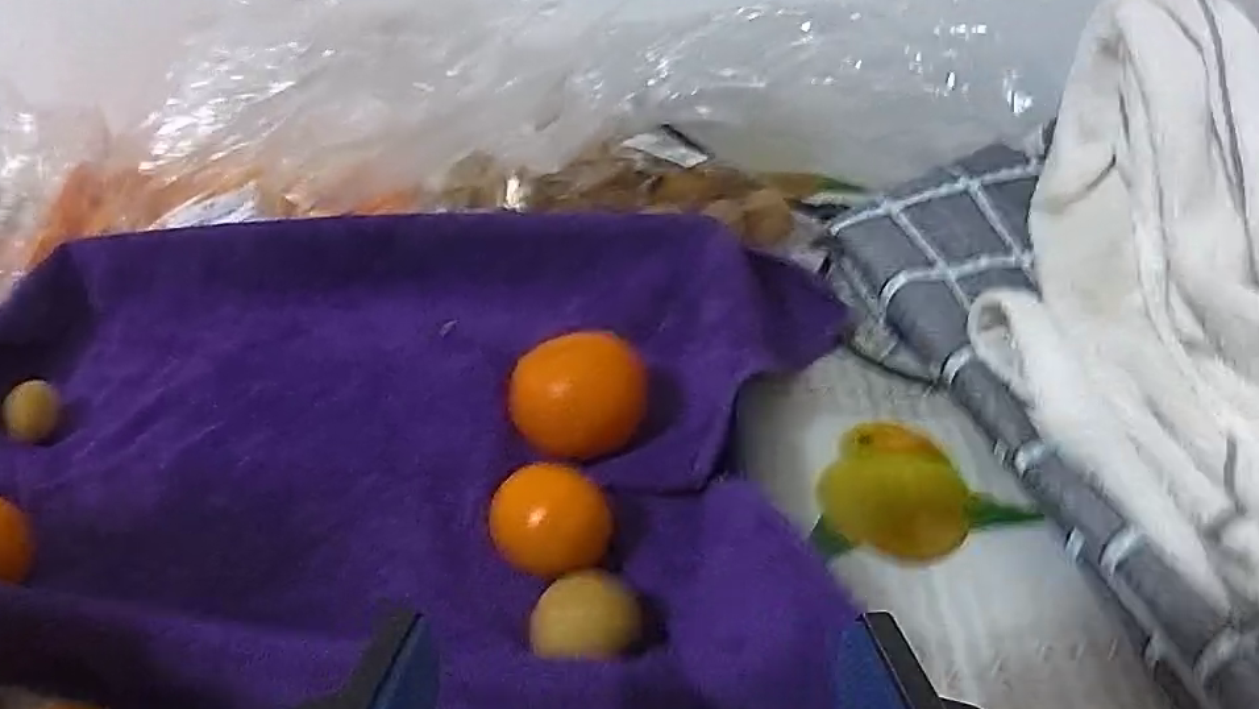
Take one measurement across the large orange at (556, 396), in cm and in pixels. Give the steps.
Physical size ≈ 4.3 cm
Edges: (508, 396), (647, 396)
Size in the image = 647 − 508 = 139 px
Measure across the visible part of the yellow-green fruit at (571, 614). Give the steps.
Physical size ≈ 2.6 cm
Edges: (532, 614), (640, 614)
Size in the image = 640 − 532 = 108 px
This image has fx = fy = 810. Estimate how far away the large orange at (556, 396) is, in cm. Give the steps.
Depth = focal length × physical size ÷ size in the image = 810 × 4.3 ÷ 139 = 25.1 cm
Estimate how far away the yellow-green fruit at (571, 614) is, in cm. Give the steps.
Depth = focal length × physical size ÷ size in the image = 810 × 2.6 ÷ 108 = 19.5 cm
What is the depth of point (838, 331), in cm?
31.0
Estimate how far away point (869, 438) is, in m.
0.273
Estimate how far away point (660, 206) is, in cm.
34.4
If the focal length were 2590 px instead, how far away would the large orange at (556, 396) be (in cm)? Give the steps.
Depth = focal length × physical size ÷ size in the image = 2590 × 4.3 ÷ 139 = 80.1 cm
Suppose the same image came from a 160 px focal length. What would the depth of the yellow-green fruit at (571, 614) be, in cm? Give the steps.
Depth = focal length × physical size ÷ size in the image = 160 × 2.6 ÷ 108 = 3.9 cm
